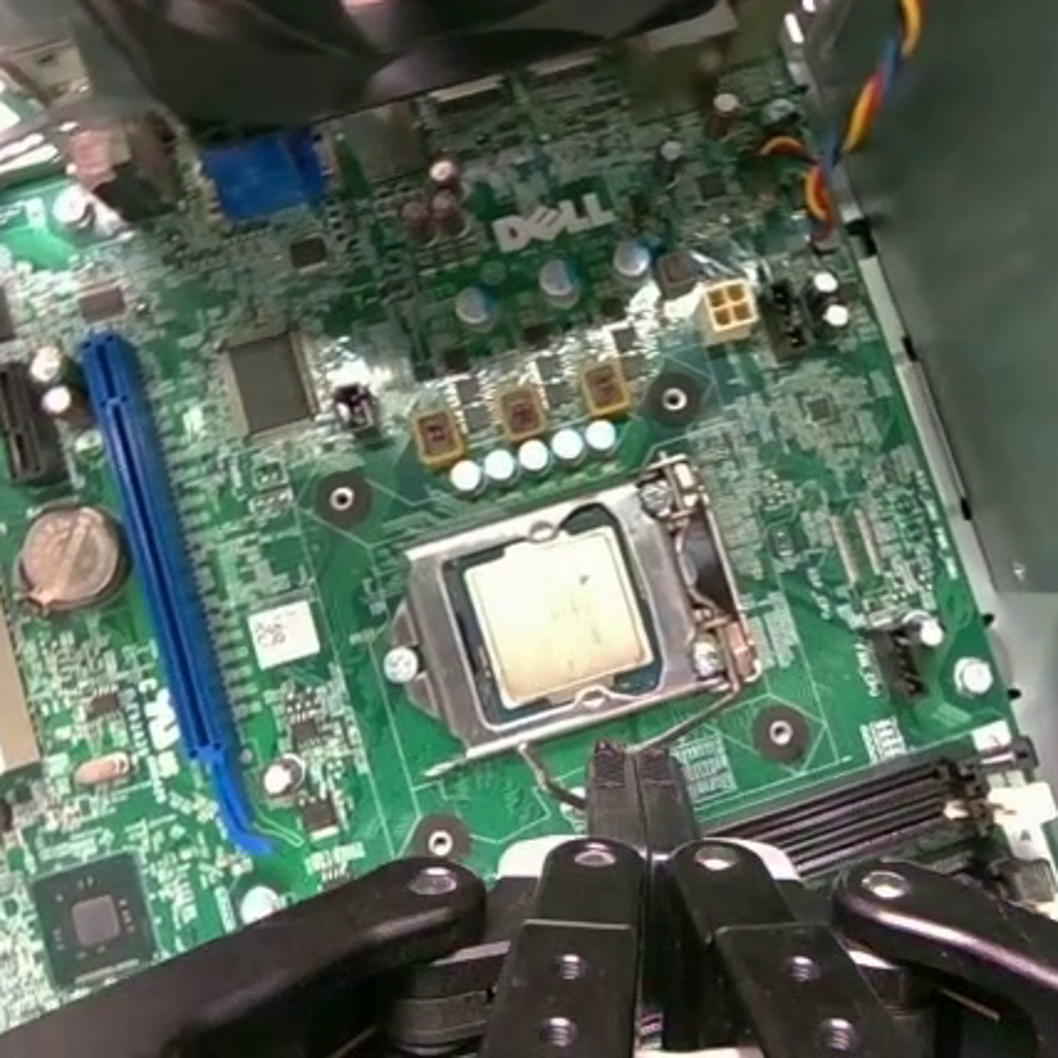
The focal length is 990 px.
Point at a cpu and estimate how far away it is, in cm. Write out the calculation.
Location: (558, 620)
Edges: (482, 636), (632, 592)
Span in pixels = sqrt((632 - 482)^2 + (636 - 592)^2) = 156 px
Real span: about 3.2 cm
Depth = focal length * real span / span in pixels = 990 * 3.2 / 156 = 20.3 cm
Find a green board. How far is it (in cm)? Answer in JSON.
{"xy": [367, 722], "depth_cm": 20.8}
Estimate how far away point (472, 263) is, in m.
0.220
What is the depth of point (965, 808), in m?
0.200
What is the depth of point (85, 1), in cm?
12.6
